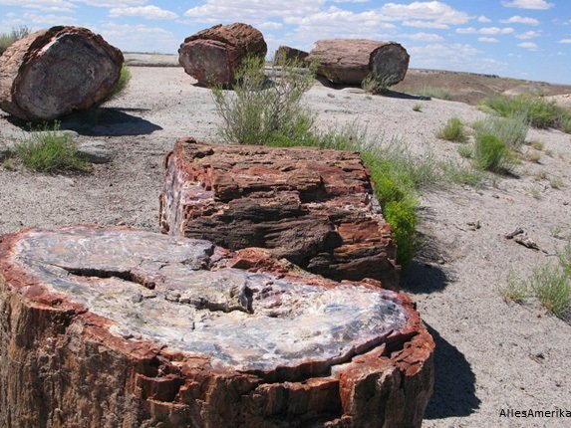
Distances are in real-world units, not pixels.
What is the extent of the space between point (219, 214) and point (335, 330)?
2.10m

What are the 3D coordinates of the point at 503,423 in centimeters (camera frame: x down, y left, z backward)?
(135, -141, -451)

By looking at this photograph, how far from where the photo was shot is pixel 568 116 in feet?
54.6

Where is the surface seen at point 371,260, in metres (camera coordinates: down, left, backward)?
(0.32, -0.59, -4.83)

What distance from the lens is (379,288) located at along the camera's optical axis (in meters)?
3.03

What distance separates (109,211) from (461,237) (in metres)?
3.85

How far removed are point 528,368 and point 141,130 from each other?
7042mm

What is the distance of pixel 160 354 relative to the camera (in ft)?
7.71

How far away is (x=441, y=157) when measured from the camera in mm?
11513

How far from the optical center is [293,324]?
8.78 feet

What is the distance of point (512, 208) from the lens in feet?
30.8

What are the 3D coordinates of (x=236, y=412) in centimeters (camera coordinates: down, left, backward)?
(66, 16, -232)

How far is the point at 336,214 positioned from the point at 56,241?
2200mm

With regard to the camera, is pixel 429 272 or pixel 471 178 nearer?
pixel 429 272

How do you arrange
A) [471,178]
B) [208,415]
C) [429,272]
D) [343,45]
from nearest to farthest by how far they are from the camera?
[208,415], [429,272], [471,178], [343,45]

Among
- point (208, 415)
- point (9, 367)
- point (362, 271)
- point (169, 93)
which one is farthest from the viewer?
point (169, 93)

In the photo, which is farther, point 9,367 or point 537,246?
point 537,246

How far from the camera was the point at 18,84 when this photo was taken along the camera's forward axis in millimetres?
10016

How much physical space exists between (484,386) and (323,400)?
2898 mm

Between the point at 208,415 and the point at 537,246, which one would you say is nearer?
the point at 208,415

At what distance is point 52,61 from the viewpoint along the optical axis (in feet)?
33.6

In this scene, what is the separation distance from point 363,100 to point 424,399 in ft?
44.8

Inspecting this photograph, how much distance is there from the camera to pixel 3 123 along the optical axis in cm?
1016
